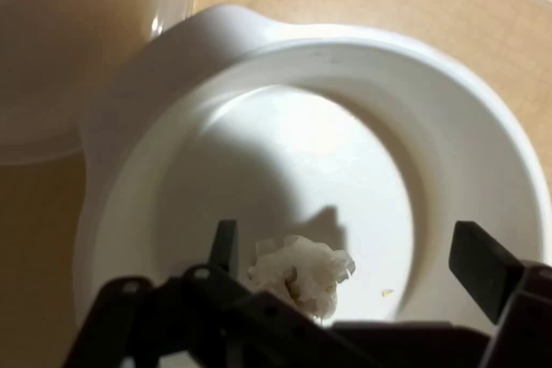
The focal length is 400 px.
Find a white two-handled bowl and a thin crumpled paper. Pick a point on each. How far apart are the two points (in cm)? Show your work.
White two-handled bowl: pixel (460, 131), depth ~ 19.8 cm
Thin crumpled paper: pixel (317, 270), depth ~ 21.6 cm
Difference in the image plane ~ 10.0 cm
Depth difference = 21.6 - 19.8 = 1.8 cm
Straight-line distance = sqrt(difference in the image plane**2 + depth difference**2) = sqrt(10.0**2 + 1.8**2) = 10.2 cm
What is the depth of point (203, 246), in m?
0.241
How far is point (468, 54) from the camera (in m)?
0.253
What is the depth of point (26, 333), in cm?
23.4
